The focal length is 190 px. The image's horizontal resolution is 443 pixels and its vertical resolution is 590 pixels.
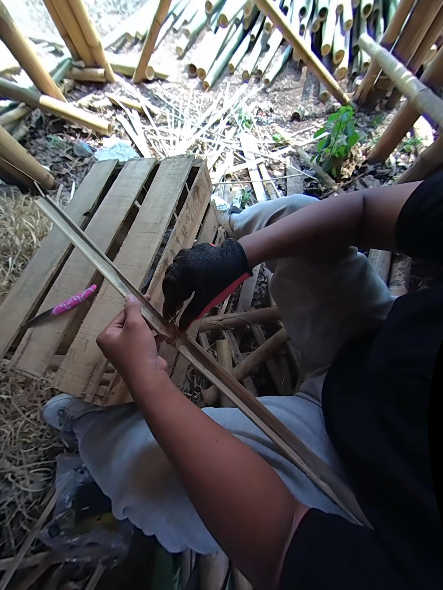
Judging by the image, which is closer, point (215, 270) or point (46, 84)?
point (215, 270)

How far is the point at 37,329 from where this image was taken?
1.297 feet

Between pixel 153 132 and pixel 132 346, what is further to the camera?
pixel 153 132

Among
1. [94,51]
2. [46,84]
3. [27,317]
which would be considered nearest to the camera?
[27,317]

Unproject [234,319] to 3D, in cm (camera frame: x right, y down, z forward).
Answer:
(4.7, 8.9, 68.9)

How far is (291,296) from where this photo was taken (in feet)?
1.526

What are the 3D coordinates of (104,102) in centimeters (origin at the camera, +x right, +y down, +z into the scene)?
(-76.8, -126.4, 127.0)

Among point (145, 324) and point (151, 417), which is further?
point (145, 324)

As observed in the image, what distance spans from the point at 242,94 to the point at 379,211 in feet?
5.209

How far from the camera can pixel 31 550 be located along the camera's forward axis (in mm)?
545

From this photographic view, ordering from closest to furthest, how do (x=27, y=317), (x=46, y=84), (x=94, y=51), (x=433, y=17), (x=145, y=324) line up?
(x=145, y=324)
(x=27, y=317)
(x=433, y=17)
(x=46, y=84)
(x=94, y=51)

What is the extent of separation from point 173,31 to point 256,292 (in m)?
2.525

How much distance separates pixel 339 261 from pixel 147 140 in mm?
1345

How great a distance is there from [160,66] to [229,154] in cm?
110.4

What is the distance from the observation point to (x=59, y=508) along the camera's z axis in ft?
1.895

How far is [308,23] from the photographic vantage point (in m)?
1.221

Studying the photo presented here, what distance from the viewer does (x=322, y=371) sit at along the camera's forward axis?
0.455m

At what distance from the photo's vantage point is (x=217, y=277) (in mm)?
277

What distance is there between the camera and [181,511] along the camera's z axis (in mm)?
244

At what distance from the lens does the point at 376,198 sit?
32.2 cm

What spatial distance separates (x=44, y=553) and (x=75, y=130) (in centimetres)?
191.0

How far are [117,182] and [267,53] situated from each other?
196.2 cm

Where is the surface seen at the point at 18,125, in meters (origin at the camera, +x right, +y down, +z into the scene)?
(-1.166, -0.976, 1.112)
